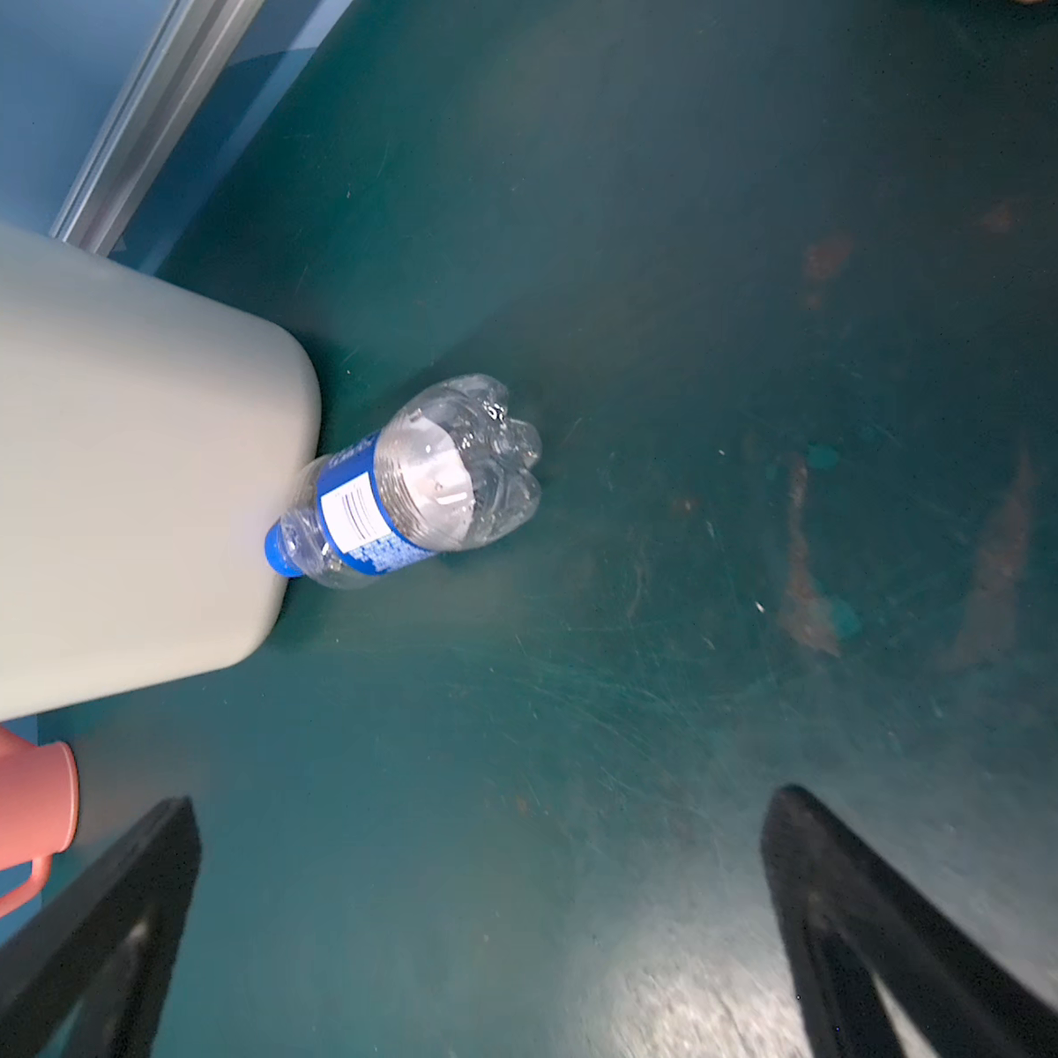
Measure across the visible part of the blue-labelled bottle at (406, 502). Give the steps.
Real size ≈ 5.2 cm
Edges: (365, 438), (438, 552)
Apparent size = √((438 − 365)² + (552 − 438)²) = 135 px
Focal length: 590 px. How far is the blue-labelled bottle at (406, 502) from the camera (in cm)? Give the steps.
Distance from the camera = focal length × real size ÷ apparent size = 590 × 5.2 ÷ 135 = 22.7 cm
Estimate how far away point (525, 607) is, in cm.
25.3
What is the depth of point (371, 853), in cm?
30.3
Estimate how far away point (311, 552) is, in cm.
26.8
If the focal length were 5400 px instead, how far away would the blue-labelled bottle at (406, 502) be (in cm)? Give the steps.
Distance from the camera = focal length × real size ÷ apparent size = 5400 × 5.2 ÷ 135 = 208.0 cm
